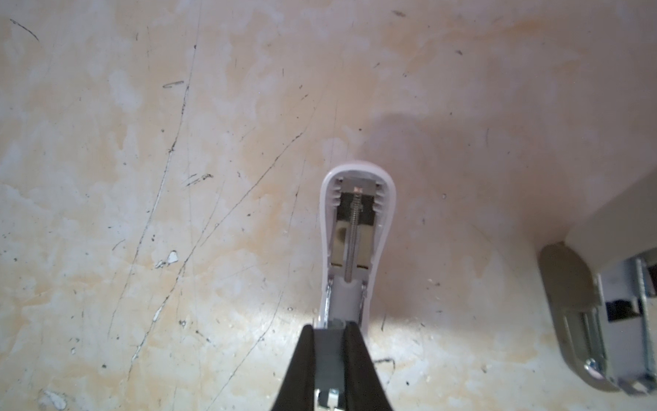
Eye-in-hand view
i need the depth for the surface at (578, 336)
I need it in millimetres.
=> 108 mm.
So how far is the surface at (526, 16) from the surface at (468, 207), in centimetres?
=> 8.6 cm.
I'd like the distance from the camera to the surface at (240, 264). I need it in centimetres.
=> 13.6 cm.
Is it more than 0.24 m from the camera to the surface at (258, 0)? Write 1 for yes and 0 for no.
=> 0
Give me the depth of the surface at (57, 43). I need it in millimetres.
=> 143 mm.
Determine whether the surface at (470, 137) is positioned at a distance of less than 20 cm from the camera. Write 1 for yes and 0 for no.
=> 1
